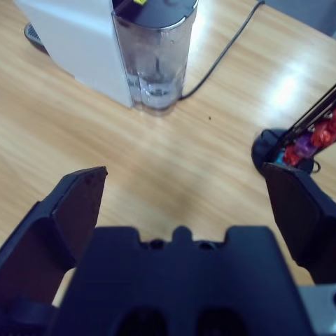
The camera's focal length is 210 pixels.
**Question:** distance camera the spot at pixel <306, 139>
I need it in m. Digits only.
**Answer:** 0.262

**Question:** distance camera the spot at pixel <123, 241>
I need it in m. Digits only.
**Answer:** 0.056

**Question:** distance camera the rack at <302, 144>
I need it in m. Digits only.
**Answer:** 0.266

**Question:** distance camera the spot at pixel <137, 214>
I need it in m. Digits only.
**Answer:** 0.329

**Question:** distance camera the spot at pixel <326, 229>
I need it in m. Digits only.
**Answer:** 0.069

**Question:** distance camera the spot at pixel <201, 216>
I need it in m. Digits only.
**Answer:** 0.329

